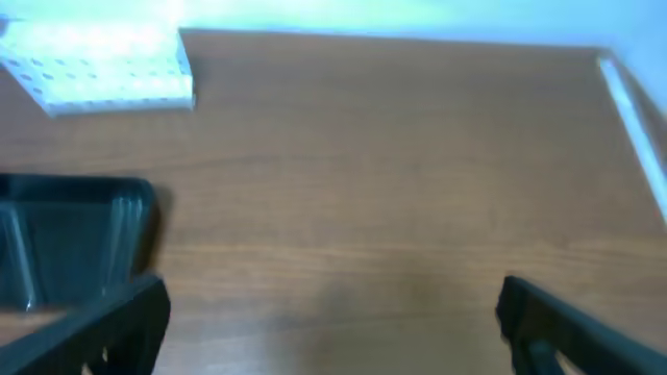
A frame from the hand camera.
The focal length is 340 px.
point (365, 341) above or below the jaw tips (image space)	below
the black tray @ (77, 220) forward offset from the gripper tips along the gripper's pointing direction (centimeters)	21.8
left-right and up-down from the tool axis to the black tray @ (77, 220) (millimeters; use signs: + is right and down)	[-270, 121]
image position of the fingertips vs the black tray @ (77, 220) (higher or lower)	lower
